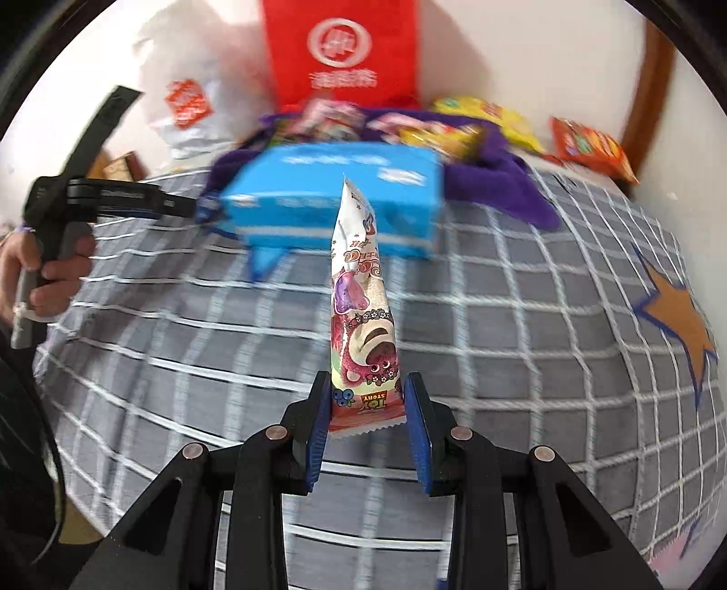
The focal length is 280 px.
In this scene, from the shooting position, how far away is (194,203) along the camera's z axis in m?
0.211

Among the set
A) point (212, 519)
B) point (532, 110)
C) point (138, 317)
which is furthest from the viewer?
point (532, 110)

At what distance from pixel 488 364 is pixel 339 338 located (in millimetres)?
92

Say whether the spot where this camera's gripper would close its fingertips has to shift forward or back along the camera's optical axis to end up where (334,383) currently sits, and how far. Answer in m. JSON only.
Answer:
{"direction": "back", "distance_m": 0.019}

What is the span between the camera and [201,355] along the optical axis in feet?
0.523

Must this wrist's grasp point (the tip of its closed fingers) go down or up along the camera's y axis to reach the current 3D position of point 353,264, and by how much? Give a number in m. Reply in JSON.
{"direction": "up", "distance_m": 0.057}

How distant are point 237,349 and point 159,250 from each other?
180 millimetres

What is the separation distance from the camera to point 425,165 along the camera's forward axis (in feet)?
0.588

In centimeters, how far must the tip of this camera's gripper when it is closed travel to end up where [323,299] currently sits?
7.9

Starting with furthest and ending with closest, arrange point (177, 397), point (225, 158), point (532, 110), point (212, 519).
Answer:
point (532, 110) → point (225, 158) → point (177, 397) → point (212, 519)

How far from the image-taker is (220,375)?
0.150 meters

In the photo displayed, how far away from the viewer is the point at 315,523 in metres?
0.109

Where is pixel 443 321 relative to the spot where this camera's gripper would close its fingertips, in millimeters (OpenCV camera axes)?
(45, -29, 44)

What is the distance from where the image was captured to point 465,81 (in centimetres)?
35.8

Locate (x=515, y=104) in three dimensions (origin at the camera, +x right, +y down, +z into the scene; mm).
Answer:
(274, -389, 369)

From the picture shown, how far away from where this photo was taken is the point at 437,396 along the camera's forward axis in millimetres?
138

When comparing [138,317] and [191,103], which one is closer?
[138,317]

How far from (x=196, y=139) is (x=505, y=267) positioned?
533 mm

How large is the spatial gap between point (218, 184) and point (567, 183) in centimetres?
43.3

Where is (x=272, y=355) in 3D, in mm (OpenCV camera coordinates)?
(-58, 28, 158)

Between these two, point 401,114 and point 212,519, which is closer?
point 212,519

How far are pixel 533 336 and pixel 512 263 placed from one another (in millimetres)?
66

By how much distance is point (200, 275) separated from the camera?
20.5cm

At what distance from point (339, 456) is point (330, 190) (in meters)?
0.157

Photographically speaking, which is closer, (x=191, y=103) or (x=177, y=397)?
(x=177, y=397)

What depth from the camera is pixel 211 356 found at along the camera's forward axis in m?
0.159

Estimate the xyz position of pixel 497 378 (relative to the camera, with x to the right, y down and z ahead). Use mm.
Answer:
(73, 39, 144)
